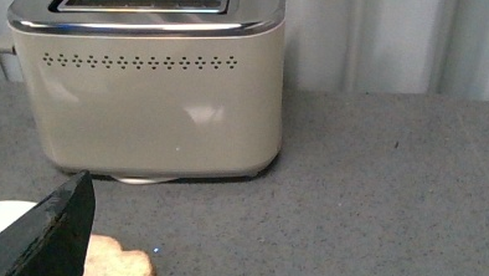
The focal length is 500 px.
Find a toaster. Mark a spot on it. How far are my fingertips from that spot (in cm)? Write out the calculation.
Where the fingertips would meet: at (285, 184), depth ≈ 10.0 cm
Toaster: at (150, 61), depth ≈ 42.2 cm
Forward = object depth − fingertip depth = 42.2 − 10.0 = 32.2 cm
Right of the fingertips ≈ -8.9 cm
Down from the fingertips ≈ -3.3 cm
Distance = √(forward² + right² + down²) = √(32.2² + (-8.9)² + (-3.3)²) = 33.6 cm
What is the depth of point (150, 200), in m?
0.487
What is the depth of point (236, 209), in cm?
47.5
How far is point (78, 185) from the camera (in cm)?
9.1
